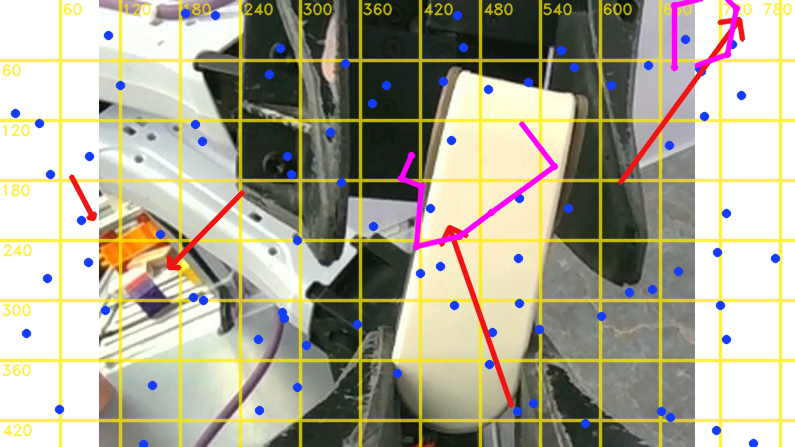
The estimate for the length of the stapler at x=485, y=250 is 6.1 centimeters.
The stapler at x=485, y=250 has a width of 2.2 centimeters.
